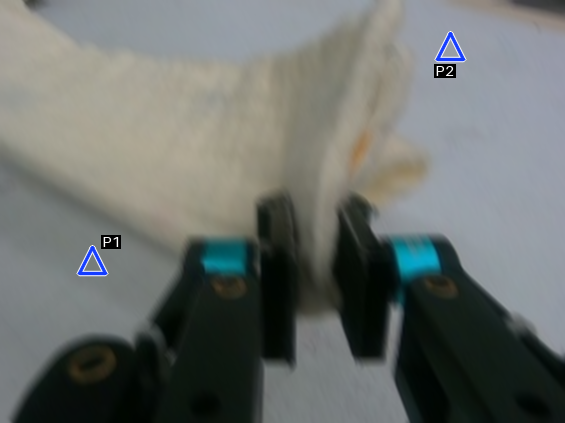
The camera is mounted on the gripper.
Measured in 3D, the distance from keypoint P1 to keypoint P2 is twenty-eight centimetres.
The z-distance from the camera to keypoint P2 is twenty-nine centimetres.
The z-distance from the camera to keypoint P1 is eighteen centimetres.
